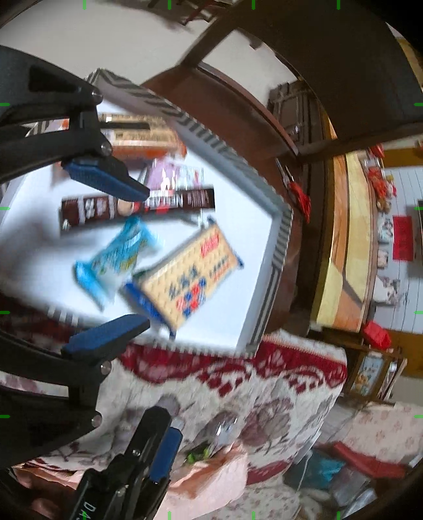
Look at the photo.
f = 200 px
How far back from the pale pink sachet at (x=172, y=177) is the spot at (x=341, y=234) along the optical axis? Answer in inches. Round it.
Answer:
11 inches.
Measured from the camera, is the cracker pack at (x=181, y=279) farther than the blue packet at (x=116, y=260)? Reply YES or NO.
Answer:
YES.
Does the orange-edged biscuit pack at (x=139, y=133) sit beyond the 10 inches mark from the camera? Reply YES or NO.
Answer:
NO.
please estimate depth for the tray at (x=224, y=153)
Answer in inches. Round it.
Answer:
8 inches.
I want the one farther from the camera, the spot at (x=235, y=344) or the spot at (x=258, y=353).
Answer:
The spot at (x=258, y=353).
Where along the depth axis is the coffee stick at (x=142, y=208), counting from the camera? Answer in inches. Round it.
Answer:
7 inches.
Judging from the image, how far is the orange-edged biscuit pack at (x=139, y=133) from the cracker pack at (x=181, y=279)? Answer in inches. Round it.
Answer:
5 inches.
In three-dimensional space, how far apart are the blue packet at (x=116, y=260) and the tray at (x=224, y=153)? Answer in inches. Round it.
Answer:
7 inches.
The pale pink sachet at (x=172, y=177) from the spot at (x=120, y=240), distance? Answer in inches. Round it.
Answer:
3 inches.
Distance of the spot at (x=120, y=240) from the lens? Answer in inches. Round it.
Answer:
6 inches.
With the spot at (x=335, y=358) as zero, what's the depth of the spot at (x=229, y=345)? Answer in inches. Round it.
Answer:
-6 inches.
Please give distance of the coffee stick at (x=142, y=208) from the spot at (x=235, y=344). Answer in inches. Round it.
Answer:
8 inches.
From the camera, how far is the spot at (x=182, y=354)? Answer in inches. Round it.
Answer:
9 inches.
